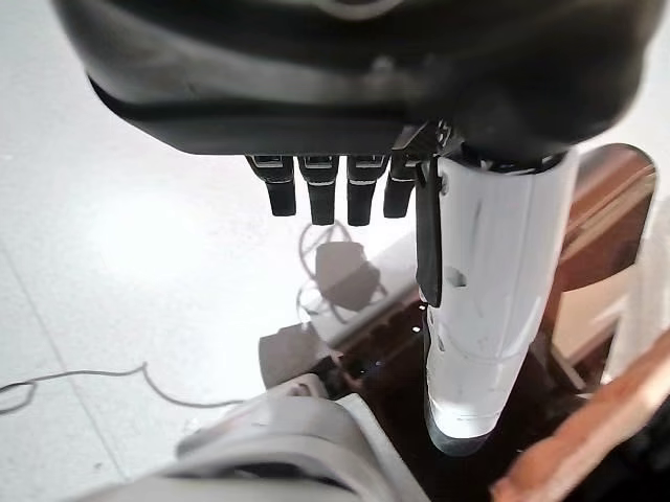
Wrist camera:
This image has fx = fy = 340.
Prompt: What's the distance from my viewpoint to the point at column 365, row 259, in millimetres? Answer in a sentence.
Response: The camera is 599 mm from the point at column 365, row 259.

Prompt: Depth of the point at column 77, row 77 from the viewer, in millimetres? Answer in a sentence.
Response: That's 650 mm.

Prompt: From the viewpoint of this shot, is the point at column 53, row 131 under 1300 mm away? Return a boolean.
Response: True

Prompt: Please report the distance between the lens and the point at column 57, row 288. Measure in millimetres. Answer in a sentence.
Response: The point at column 57, row 288 sits about 556 mm away.

Prompt: In the actual world, the point at column 53, row 131 is how far from the point at column 77, row 77, in millimetres? Answer in a sentence.
Response: That's roughly 118 mm.

Prompt: What depth does the camera see the point at column 163, row 335 at, in millimetres? Tell me briefly.
Response: Maybe 549 mm.

Prompt: Depth to the point at column 362, row 240, please. Measure in millimetres. Tell me briefly.
Response: Approximately 608 mm.

Prompt: Along the viewing direction, how far away is the point at column 157, row 465, in millimetres? Tell me briefly.
Response: Roughly 506 mm.

